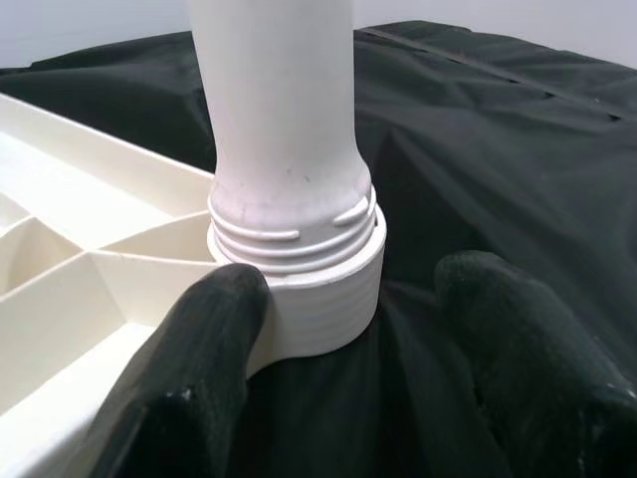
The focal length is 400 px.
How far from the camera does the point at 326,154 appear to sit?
9.0cm

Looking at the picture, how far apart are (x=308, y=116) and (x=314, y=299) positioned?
0.045m

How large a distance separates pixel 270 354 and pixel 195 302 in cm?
4.7

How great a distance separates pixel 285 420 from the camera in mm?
110

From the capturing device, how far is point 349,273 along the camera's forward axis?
0.333 ft

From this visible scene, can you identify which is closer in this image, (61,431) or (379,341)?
(61,431)

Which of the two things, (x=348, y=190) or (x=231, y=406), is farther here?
(x=348, y=190)

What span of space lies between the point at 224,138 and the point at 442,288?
0.200 ft

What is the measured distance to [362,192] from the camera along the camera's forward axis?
10.1 centimetres

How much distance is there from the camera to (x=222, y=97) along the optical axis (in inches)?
3.30

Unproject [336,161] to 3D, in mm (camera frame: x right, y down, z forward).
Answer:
(4, -17, 92)

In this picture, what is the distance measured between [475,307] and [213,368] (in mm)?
51

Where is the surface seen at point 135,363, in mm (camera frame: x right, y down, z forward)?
(-29, 20, 63)

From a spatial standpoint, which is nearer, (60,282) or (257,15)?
(257,15)

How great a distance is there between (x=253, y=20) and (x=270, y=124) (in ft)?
0.064

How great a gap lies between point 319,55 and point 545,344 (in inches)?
2.54

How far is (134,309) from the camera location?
11.7 centimetres

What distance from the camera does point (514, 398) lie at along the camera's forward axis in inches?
2.57

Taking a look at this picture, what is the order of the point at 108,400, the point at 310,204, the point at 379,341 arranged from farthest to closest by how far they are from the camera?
the point at 379,341 → the point at 310,204 → the point at 108,400

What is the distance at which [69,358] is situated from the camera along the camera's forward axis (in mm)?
113

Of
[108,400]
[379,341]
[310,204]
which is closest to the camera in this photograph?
[108,400]

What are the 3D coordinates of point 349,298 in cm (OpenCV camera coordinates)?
(0.8, 1.7, 10.7)

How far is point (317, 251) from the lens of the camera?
0.096 metres
